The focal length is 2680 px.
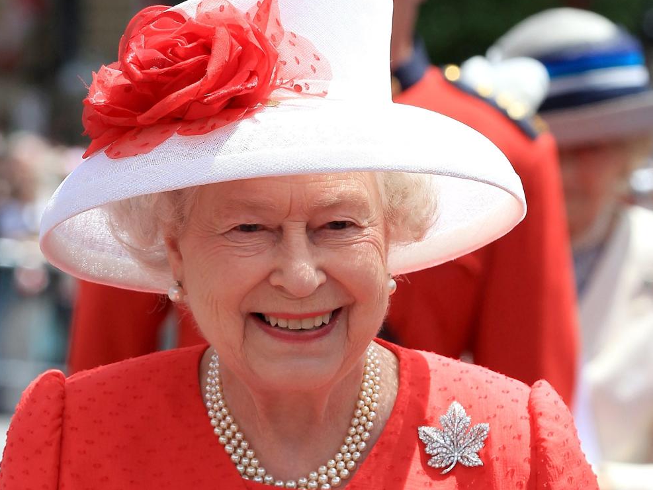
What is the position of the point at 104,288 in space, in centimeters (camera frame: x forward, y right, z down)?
(598, -50, 10)

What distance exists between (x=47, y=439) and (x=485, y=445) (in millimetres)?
702

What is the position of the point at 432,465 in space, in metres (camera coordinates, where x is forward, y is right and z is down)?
(4.30, 0.17, 0.35)

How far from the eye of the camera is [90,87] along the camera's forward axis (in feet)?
13.8

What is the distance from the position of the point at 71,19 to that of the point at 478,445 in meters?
65.0

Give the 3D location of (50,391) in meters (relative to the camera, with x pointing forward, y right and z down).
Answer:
(4.39, -0.45, 0.24)

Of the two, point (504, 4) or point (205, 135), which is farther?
point (504, 4)

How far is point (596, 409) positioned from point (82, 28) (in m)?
62.4

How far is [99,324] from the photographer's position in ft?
19.7

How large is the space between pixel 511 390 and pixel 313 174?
0.71 m

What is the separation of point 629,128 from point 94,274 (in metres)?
3.69

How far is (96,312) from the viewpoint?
6.01m

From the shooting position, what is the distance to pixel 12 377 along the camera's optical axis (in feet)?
66.4

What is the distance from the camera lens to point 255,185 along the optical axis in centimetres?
399

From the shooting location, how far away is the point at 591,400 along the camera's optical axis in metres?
7.32

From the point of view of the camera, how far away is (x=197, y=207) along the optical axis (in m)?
4.17

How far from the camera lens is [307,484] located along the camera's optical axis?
429cm

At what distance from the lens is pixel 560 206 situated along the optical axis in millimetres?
6095

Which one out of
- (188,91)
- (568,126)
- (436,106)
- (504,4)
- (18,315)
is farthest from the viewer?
(504,4)

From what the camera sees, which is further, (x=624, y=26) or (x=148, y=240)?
(x=624, y=26)

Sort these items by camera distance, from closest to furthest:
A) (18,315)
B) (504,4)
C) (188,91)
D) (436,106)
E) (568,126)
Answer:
(188,91), (436,106), (568,126), (18,315), (504,4)

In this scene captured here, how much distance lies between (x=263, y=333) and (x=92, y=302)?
206 cm

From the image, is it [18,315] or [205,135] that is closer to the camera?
[205,135]
